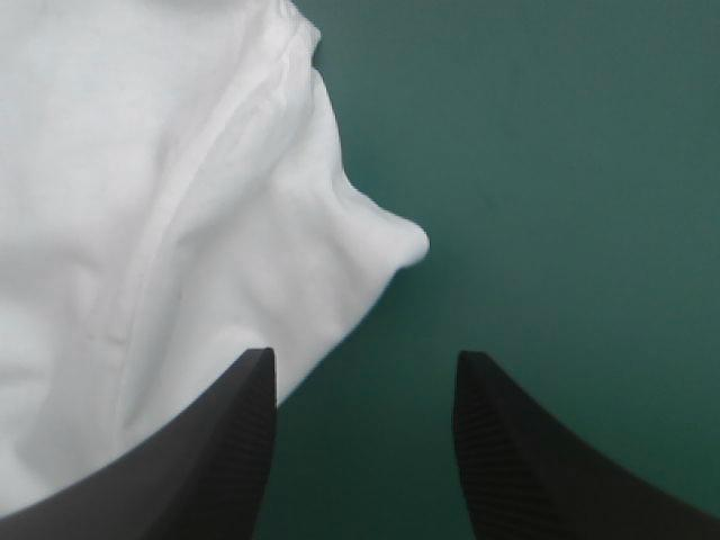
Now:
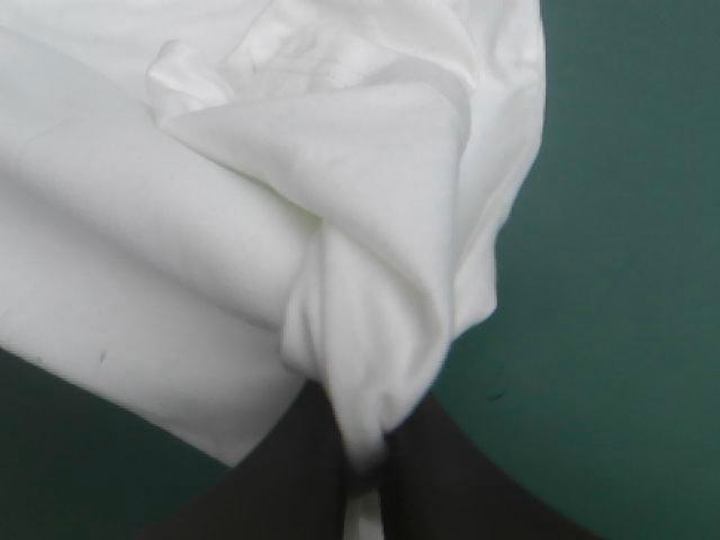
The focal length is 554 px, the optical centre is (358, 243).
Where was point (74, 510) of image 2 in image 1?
out of view
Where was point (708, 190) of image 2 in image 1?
[398, 351]
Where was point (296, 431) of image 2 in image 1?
on the gripper
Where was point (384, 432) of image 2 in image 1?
moved
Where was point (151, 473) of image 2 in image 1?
out of view
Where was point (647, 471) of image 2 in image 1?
out of view
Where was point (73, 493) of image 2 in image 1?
out of view
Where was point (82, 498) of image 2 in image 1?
out of view
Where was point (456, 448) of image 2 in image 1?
on the gripper
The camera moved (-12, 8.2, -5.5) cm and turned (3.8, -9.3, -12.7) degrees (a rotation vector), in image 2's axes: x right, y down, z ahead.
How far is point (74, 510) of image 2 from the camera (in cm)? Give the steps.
In image 1: out of view, so can't triangulate
Depth by eye ≈ 29.7 cm
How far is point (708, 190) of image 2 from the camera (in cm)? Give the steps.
In image 1: (398, 351)
Lens distortion: small
Corrected for the turn = (398, 351) rotated by (-3.8, 9.3, 12.7) degrees = (461, 409)
Disparity in x = 461 - 708 = -247 px
Pixels from centre = 461 - 358 = 103 px
Depth = (focal length * move right - pixels from centre * move ahead) / disparity = (554 * (-12) - 103 * (-5.5)) / (-247) = (-6648 - (-566.5)) / (-247) = -6081.5 / (-247) = 24.6 cm
